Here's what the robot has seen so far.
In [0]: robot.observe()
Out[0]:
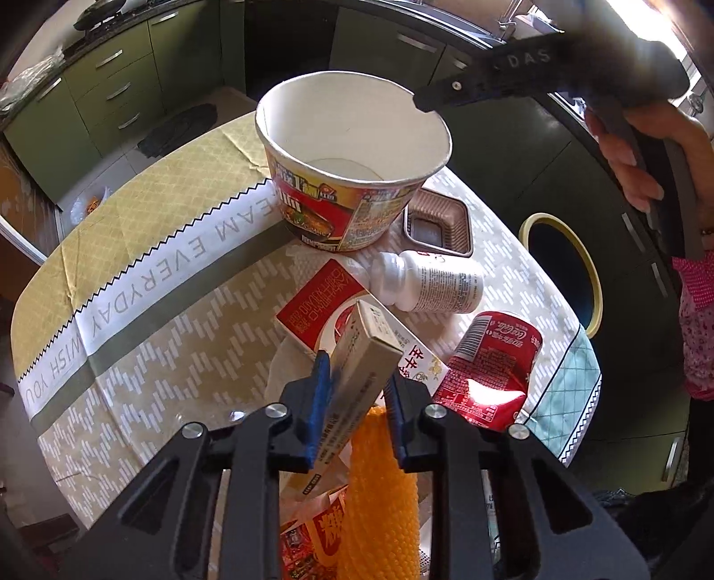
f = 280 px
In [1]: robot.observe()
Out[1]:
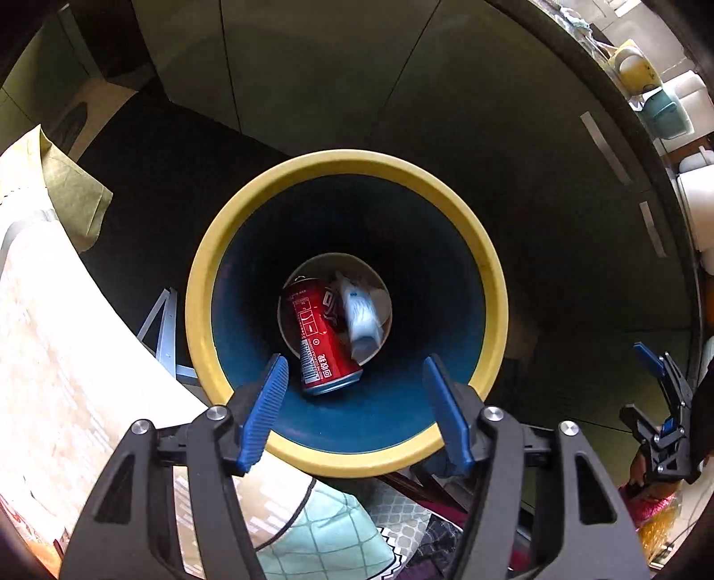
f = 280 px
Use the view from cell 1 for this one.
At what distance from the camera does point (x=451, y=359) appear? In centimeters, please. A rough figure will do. 21
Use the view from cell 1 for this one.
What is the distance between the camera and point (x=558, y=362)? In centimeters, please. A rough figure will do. 80
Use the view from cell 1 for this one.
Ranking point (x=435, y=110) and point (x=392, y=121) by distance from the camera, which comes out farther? point (x=392, y=121)
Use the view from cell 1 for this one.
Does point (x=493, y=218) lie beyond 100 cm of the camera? no
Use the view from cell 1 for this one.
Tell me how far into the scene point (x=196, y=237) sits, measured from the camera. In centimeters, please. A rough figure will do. 72
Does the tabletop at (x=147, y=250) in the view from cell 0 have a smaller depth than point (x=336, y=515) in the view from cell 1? no
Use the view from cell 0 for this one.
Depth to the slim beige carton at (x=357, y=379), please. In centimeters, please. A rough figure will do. 10
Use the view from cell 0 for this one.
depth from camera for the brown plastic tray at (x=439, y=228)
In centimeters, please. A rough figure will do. 27
